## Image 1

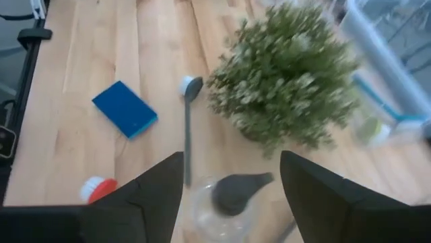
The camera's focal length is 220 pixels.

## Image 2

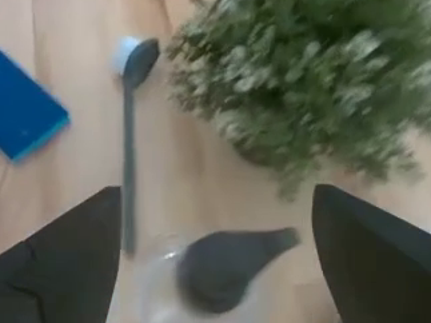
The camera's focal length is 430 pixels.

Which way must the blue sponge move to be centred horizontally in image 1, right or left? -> right
